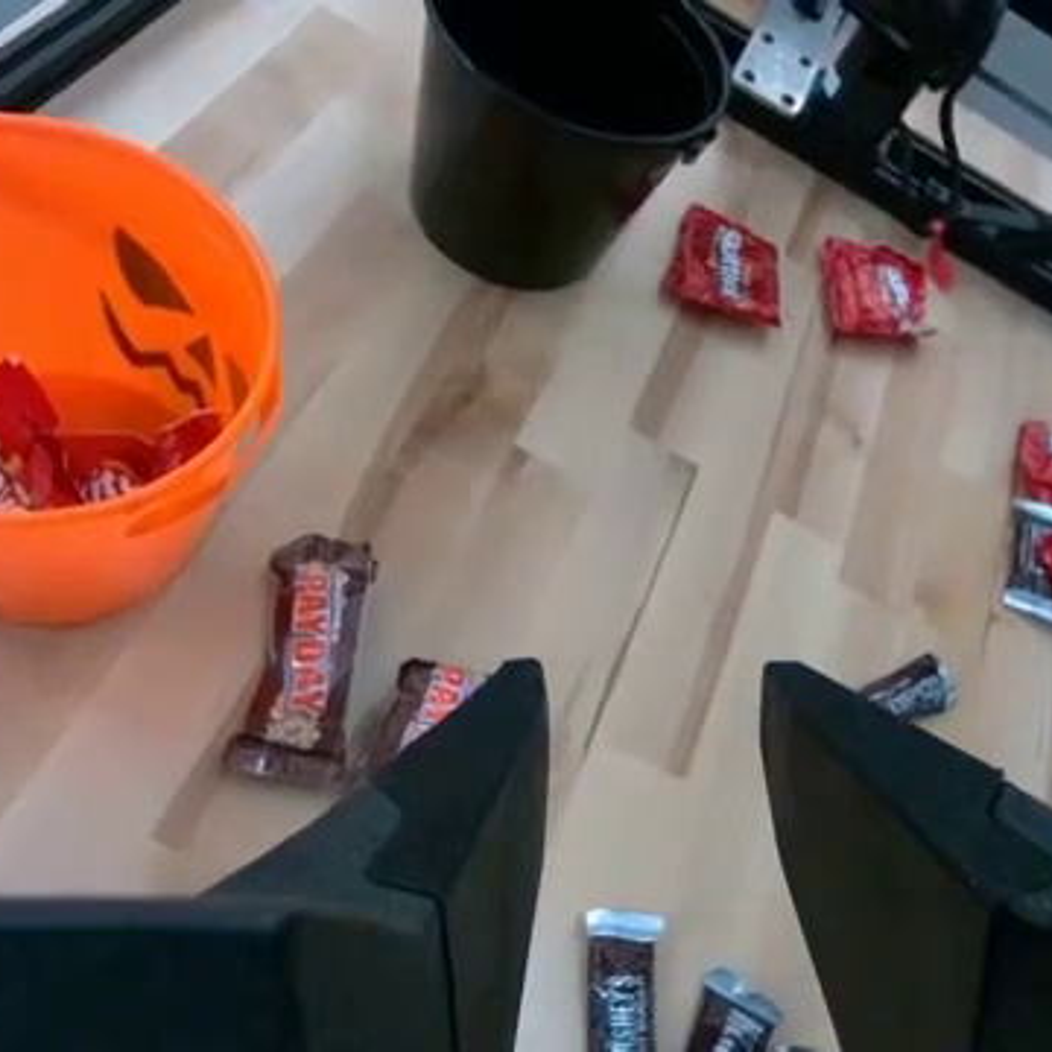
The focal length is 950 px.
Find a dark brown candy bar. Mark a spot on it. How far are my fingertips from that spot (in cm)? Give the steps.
Where the fingertips would meet: at (660, 701), depth ≈ 11.0 cm
Dark brown candy bar: at (287, 746), depth ≈ 33.5 cm
Forward = object depth − fingertip depth = 33.5 − 11.0 = 22.5 cm
Right of the fingertips ≈ -11.1 cm
Down from the fingertips ≈ 5.6 cm
Total distance = √(forward² + right² + down²) = √(22.5² + (-11.1)² + 5.6²) = 25.7 cm
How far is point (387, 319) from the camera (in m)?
0.455
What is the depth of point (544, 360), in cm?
47.7
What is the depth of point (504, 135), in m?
0.399
